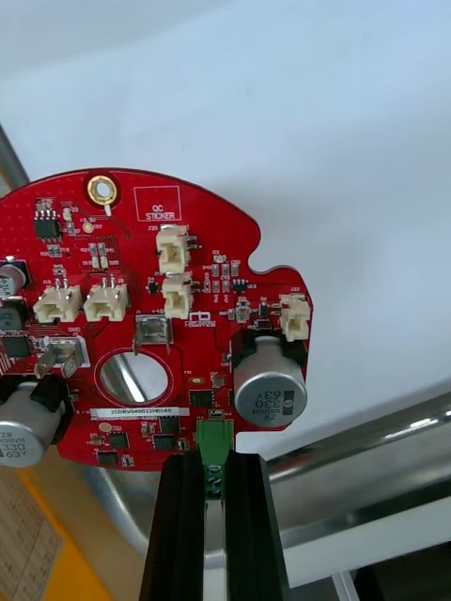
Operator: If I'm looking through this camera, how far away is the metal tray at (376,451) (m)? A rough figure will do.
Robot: I'd estimate 0.17 meters.
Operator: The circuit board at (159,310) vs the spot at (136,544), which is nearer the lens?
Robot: That's the circuit board at (159,310).
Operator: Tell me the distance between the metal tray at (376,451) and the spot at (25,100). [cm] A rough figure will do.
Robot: About 21 centimeters apart.
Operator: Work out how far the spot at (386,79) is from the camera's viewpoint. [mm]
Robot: It's about 133 millimeters away.
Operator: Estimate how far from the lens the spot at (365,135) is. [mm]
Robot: 138 millimeters from the camera.
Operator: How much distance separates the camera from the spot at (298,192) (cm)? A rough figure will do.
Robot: The camera is 14 centimeters from the spot at (298,192).
